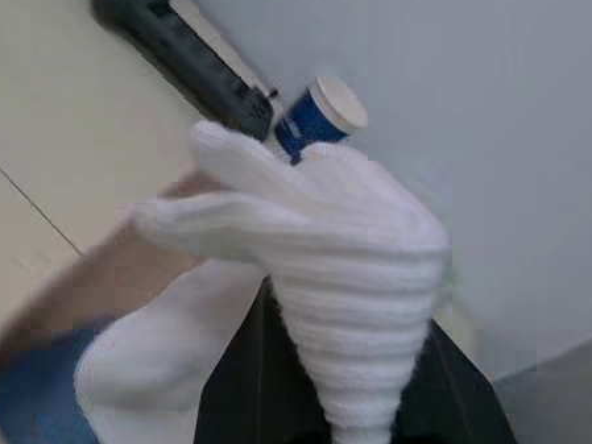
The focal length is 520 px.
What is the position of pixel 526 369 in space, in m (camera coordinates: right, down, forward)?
(0.320, 0.205, 0.718)

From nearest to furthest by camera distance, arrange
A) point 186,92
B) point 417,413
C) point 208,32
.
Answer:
point 417,413, point 186,92, point 208,32

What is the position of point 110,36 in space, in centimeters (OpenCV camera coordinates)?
(-17.6, -17.5, 47.9)

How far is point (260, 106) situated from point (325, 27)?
0.148m

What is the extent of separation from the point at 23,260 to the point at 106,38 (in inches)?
10.48

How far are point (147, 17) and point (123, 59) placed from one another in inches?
1.82

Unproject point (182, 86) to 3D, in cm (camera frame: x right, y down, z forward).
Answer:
(-11.4, -13.6, 51.3)

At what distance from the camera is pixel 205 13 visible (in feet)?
2.143

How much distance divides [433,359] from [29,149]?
0.340m

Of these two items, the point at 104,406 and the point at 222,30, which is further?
the point at 222,30

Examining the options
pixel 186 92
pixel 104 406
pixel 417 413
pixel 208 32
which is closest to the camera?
pixel 417 413

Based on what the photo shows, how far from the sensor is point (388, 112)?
63.9cm

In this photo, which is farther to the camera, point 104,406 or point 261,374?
point 104,406

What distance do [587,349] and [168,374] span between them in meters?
0.698

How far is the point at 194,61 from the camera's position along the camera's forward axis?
504 millimetres

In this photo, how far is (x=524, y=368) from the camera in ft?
2.381

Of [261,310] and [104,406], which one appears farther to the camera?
[104,406]

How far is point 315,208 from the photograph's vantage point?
66mm

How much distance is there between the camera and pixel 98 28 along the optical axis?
471 mm

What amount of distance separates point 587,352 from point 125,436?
2.299 feet

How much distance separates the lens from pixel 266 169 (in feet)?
0.234

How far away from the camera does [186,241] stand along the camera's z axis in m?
0.083

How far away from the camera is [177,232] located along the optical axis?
0.084 metres
